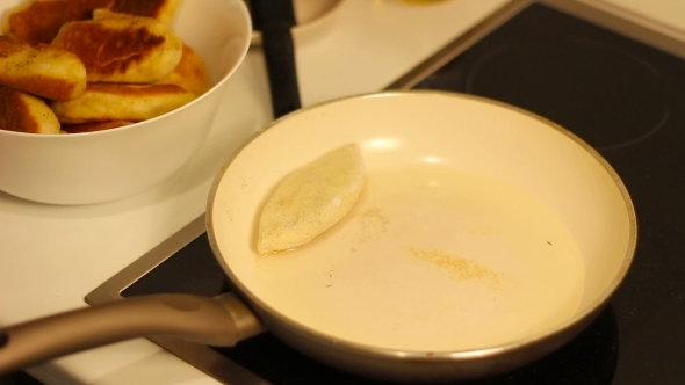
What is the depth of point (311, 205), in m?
0.555
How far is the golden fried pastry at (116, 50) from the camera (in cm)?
56.2
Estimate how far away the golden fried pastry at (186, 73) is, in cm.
60.2
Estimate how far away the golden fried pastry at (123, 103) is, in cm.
53.4
